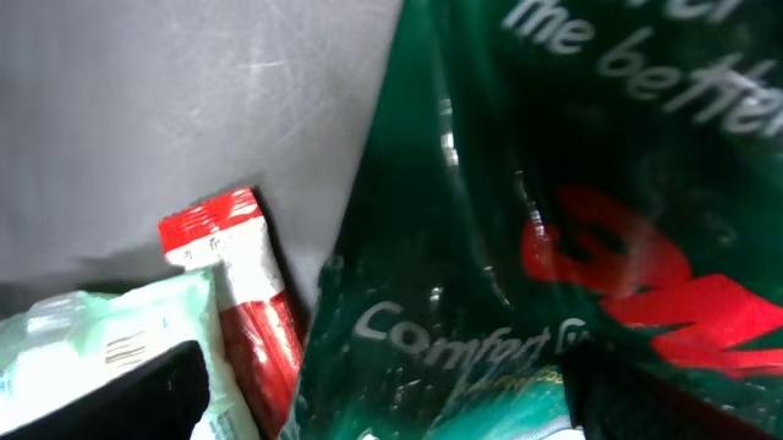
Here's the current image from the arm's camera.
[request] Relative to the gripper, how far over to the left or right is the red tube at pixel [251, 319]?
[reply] Left: 4.4 cm.
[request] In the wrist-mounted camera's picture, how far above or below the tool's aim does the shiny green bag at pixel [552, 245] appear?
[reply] Up: 1.4 cm.
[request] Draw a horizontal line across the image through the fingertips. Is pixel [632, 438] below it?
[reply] Yes.
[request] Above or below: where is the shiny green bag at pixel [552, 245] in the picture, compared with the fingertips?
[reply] Above.
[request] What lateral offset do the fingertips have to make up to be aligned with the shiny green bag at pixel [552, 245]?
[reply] Right: 4.8 cm.
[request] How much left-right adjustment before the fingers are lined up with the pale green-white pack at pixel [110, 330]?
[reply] Left: 7.7 cm.
